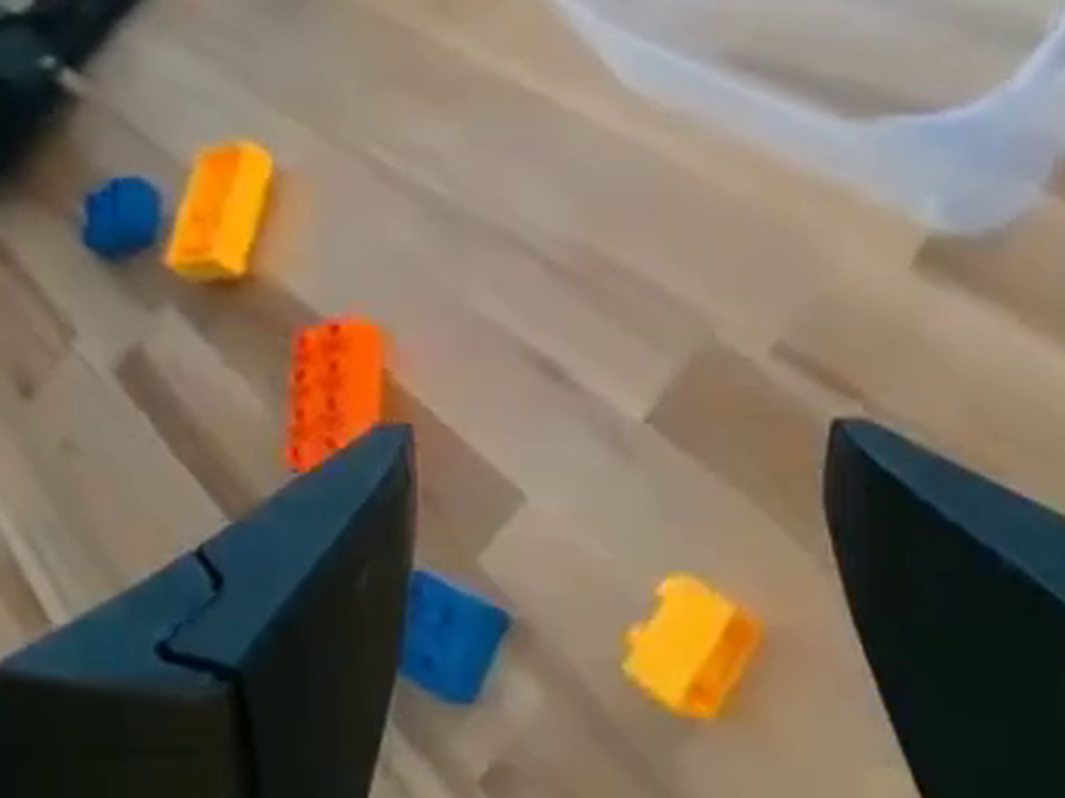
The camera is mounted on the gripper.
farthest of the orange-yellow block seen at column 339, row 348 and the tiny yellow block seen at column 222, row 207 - the tiny yellow block
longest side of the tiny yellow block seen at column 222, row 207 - 3 inches
